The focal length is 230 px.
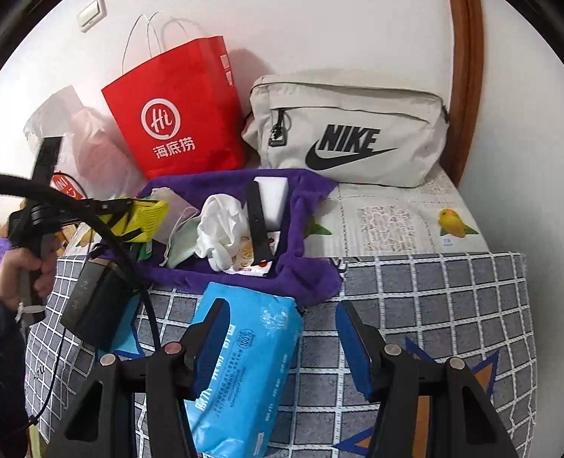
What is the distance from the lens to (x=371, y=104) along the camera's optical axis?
0.297 meters

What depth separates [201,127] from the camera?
35.3cm

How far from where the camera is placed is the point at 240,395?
0.437ft

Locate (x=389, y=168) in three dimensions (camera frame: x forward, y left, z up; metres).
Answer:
(0.328, -0.169, 0.097)

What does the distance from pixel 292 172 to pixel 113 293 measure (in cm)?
32.0

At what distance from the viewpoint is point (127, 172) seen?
0.422 meters

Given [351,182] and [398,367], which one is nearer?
[398,367]

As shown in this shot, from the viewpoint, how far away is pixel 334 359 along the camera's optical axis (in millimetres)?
191

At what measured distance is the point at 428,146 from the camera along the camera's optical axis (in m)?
0.310

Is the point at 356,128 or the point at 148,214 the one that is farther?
the point at 356,128

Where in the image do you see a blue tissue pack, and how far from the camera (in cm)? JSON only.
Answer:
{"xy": [244, 369], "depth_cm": 14.8}

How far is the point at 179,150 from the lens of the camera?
0.387 metres

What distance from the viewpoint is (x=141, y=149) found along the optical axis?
1.268 ft

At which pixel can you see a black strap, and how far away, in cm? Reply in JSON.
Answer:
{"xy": [258, 219], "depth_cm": 29.3}

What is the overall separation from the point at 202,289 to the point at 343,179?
0.874 ft

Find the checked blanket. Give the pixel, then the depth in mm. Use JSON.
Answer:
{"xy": [428, 298], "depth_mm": 208}

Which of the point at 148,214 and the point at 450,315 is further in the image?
the point at 148,214

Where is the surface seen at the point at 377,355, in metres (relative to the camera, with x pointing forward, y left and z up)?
(0.069, -0.035, -0.045)

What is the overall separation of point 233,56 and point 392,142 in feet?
1.132

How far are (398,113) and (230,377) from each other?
0.393 metres

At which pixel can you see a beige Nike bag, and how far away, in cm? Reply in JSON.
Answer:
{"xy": [349, 133], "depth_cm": 31.1}

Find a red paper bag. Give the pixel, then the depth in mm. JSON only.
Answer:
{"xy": [177, 114], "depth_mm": 332}

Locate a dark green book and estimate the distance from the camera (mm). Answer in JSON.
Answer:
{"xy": [94, 302], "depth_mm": 213}
